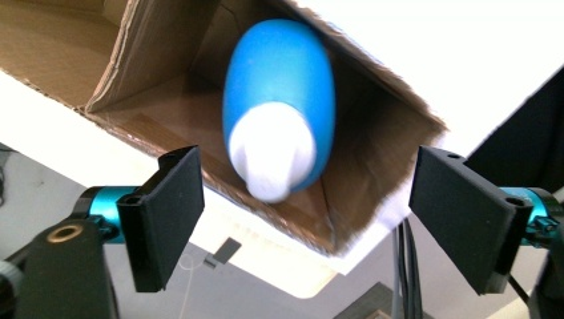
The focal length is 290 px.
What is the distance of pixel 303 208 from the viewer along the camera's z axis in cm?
19.1

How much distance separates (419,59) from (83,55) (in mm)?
277

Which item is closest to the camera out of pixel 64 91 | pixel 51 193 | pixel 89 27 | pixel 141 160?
pixel 64 91

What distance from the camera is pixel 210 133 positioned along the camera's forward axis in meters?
0.199

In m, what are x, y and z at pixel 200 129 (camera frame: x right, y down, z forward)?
(-0.055, -0.020, 0.193)

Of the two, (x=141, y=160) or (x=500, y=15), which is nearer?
(x=500, y=15)

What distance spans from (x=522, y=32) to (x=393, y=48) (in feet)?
0.384

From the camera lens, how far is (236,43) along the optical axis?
0.273 metres

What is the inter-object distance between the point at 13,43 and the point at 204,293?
1.411m

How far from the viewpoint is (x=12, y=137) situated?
34.0 centimetres

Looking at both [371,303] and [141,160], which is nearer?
[141,160]

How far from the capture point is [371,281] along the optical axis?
1.221m

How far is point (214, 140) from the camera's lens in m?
0.195

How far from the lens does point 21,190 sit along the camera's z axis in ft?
3.581

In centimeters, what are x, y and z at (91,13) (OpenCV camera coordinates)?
(-17.2, -13.1, 25.8)

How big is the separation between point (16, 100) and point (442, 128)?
418 mm

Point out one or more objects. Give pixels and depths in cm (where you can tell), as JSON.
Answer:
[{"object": "bottle", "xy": [280, 100]}, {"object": "brown inner wall", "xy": [152, 100], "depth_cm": 18.5}]

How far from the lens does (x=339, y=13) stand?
263 millimetres
